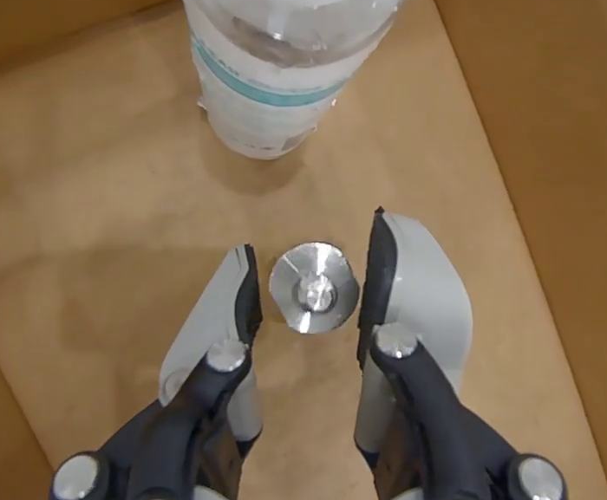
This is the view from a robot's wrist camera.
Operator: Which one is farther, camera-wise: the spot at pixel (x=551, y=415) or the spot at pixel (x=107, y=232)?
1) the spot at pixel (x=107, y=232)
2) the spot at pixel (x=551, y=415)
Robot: 2
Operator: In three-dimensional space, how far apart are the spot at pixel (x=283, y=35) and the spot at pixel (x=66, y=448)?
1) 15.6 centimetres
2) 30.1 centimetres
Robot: 1
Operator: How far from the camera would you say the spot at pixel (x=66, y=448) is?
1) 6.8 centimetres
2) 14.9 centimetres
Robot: 2
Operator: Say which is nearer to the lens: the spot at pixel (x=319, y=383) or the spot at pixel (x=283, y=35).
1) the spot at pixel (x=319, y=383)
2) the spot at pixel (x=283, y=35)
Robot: 2
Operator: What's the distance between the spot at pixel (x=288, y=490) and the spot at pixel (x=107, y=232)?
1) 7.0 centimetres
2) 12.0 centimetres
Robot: 2
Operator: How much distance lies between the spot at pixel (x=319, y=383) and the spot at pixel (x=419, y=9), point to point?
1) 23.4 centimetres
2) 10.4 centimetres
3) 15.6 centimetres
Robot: 3
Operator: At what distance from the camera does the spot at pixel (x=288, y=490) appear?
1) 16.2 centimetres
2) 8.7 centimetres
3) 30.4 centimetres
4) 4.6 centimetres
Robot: 1
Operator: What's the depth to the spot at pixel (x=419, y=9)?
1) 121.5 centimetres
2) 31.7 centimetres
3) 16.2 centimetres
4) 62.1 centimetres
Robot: 3
